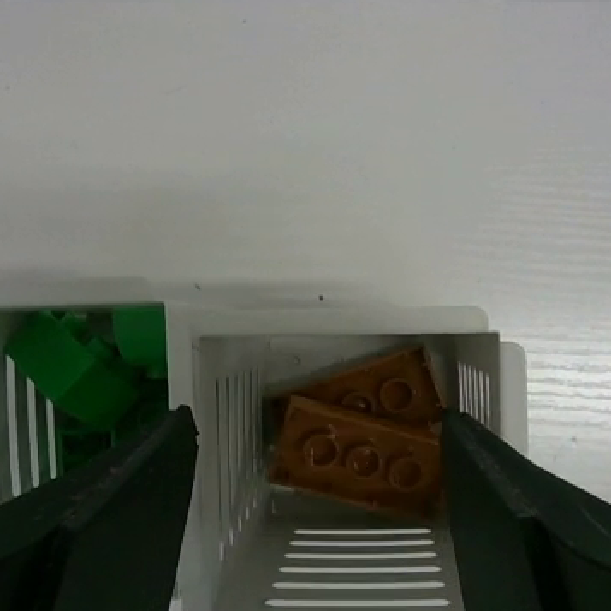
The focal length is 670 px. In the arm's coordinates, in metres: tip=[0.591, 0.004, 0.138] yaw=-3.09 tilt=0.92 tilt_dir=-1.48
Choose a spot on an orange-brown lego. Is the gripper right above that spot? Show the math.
Orange-brown lego: at (344, 454)
Going straight down, the gripper lands at: (337, 407)
Error right in the image ≈ 0.002 m
Error up in the image ≈ -0.017 m
Image right, in the arm's axes = (cos(yaw), sin(yaw)) = (cos(-3.09), sin(-3.09)) = (-0.999, -0.052)
Image up, in the arm's axes = (-sin(yaw), cos(yaw)) = (0.052, -0.999)
Move = error right * image right + error up * image up = 0.002 * (-0.999, -0.052) + (-0.017) * (0.052, -0.999) = (-0.003, 0.017) m
Target = tip + move = (0.591, 0.004) + (-0.003, 0.017) = (0.588, 0.021) m
Length of the move = sqrt((-0.003)^2 + 0.017^2) = 0.017 m
Lined up (within 0.02 m)? 0.017 < 0.02, so yes
